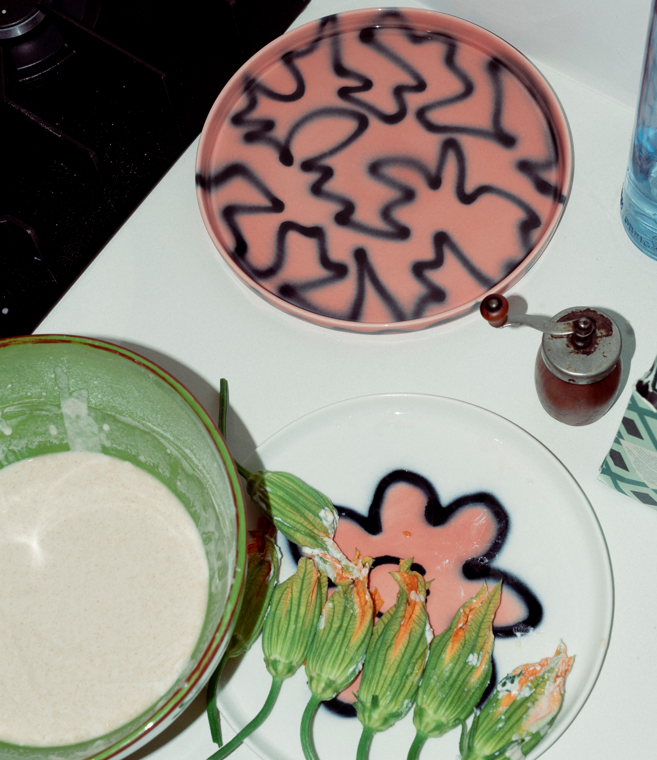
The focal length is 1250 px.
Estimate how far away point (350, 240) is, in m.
0.99
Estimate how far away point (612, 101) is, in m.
1.02
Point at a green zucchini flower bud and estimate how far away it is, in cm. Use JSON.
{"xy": [248, 611], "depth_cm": 89.4}
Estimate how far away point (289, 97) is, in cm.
104.3
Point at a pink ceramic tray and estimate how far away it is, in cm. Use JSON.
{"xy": [384, 169], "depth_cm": 101.2}
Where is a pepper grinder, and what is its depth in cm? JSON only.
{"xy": [569, 359], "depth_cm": 86.2}
